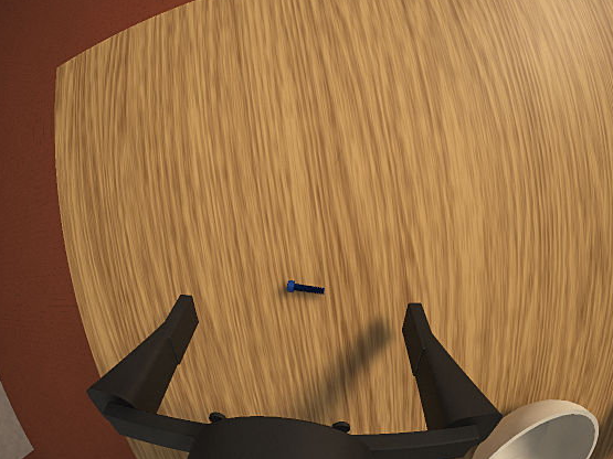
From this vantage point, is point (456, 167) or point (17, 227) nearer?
point (456, 167)

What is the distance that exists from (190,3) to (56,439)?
263.8cm

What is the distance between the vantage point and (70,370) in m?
1.30

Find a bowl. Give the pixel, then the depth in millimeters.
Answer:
(534, 451), 150 millimeters

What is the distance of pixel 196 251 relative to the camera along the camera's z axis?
172 mm

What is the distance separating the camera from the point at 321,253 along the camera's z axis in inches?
6.40

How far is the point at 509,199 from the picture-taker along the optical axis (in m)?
0.15

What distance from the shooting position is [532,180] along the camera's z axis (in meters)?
0.14

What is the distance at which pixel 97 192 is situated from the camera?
0.18 metres

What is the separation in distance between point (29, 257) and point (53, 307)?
0.30 m

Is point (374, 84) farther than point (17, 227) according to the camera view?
No

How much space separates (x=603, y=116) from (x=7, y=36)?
2.67 meters

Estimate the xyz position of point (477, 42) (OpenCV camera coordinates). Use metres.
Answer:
(0.093, -0.102, 0.139)

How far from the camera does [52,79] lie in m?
1.15

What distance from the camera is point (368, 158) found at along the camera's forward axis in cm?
15.5

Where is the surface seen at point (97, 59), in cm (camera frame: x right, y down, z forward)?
(-14.4, -11.8, 17.0)

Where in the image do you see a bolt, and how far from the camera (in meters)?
(303, 288), 0.161 meters

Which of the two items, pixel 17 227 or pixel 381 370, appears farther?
pixel 17 227

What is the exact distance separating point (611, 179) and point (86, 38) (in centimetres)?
179.8
